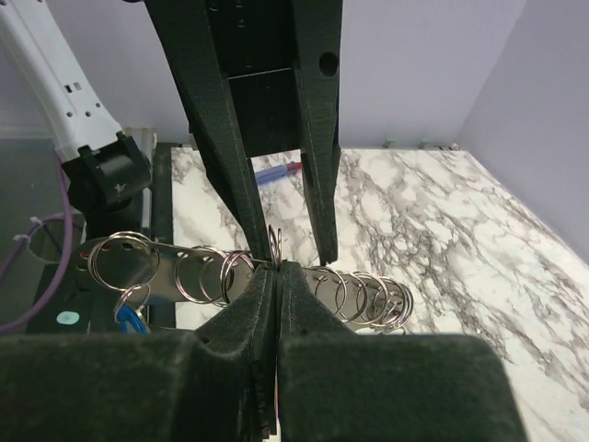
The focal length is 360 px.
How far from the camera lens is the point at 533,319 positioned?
53.2cm

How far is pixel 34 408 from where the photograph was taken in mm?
29

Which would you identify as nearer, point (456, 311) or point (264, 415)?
point (264, 415)

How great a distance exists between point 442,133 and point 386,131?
0.546 feet

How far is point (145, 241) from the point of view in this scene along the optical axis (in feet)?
0.46

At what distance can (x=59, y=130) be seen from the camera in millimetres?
386

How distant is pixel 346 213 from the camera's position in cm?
63.8

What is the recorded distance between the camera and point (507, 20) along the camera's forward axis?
75.8 centimetres

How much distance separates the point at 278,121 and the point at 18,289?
430 mm

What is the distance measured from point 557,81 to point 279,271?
818mm

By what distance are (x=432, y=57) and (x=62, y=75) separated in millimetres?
701

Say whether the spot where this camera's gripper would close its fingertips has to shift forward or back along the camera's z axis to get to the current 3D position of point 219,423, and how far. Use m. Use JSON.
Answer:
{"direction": "back", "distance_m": 0.101}

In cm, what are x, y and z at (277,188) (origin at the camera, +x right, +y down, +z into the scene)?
(-3.6, -6.4, 65.6)

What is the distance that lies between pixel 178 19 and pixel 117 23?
0.58 meters

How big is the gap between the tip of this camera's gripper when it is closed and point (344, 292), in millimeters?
28

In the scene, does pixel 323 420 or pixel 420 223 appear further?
pixel 420 223

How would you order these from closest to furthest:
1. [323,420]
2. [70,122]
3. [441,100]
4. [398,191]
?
1. [323,420]
2. [70,122]
3. [398,191]
4. [441,100]

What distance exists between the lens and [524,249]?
2.142 ft

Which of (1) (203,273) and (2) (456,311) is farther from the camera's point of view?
(2) (456,311)

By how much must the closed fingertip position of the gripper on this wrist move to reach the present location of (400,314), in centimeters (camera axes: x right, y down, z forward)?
(5.3, 2.2, 1.5)

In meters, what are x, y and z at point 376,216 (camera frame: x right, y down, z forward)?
(0.142, -0.012, 0.646)

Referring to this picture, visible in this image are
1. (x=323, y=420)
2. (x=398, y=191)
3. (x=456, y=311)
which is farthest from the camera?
(x=398, y=191)

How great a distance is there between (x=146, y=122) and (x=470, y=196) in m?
0.68

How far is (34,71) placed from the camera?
36.2 centimetres

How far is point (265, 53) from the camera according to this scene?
149mm

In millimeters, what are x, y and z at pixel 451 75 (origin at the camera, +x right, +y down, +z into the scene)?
(351, -339, 816)

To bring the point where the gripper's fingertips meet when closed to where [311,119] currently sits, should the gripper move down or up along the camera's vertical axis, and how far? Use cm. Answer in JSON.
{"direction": "up", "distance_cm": 6.2}
